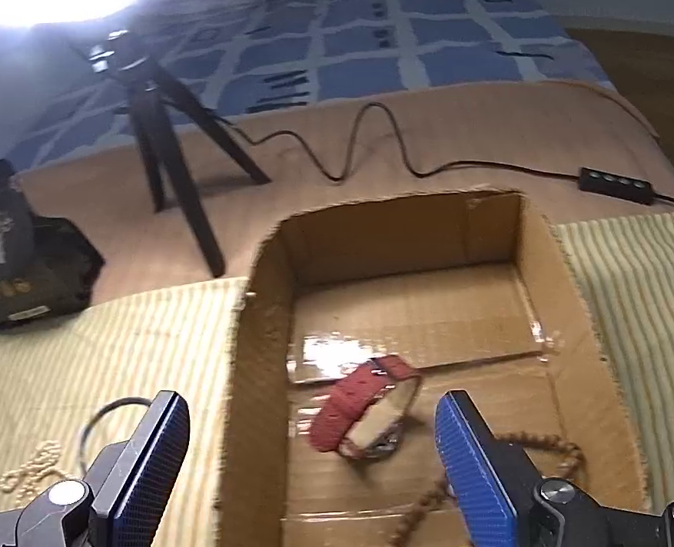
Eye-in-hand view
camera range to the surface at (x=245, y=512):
192 mm.
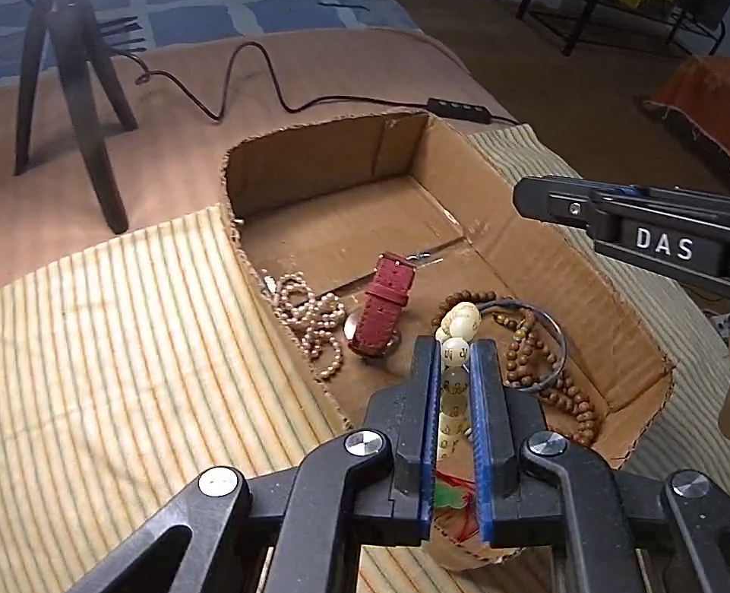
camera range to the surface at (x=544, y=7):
1781 mm.
